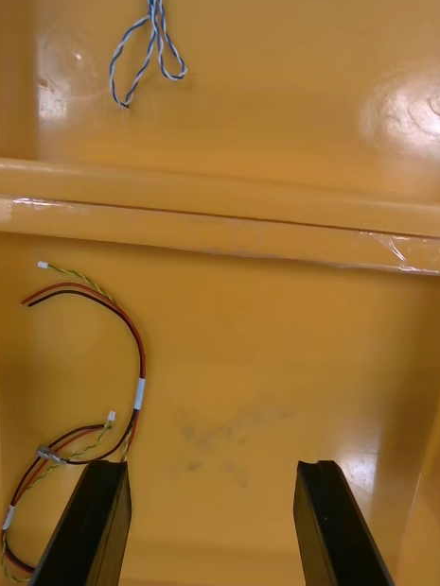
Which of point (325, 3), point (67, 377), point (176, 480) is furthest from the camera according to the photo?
point (176, 480)

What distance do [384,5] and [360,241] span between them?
0.14 meters

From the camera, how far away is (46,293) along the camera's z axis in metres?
0.23

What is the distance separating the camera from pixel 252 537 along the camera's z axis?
0.924 feet

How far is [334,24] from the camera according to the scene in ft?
0.65

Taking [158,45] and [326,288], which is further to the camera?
[326,288]

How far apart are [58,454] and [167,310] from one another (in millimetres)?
132

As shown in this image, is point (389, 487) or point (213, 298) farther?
point (389, 487)

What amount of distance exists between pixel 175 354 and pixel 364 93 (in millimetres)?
192

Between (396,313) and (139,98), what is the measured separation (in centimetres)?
20.3

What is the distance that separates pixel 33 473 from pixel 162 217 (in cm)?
22.1

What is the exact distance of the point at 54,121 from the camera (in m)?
0.21

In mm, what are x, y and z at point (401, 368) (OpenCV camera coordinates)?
(121, 50, 250)

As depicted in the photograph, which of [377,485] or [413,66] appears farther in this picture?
[377,485]

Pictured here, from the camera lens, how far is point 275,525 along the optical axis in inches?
11.01

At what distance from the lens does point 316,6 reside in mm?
197

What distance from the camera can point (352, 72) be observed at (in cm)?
20.6

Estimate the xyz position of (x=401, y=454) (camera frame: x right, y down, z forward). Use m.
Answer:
(0.130, 0.115, 0.267)

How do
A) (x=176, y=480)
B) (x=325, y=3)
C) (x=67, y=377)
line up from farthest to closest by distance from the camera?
1. (x=176, y=480)
2. (x=67, y=377)
3. (x=325, y=3)

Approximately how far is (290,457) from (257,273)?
136 millimetres

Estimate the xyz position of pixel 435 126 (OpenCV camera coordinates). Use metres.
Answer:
(0.124, -0.096, 0.214)

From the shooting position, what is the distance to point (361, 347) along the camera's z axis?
246 millimetres

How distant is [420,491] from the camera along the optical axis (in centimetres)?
27.0
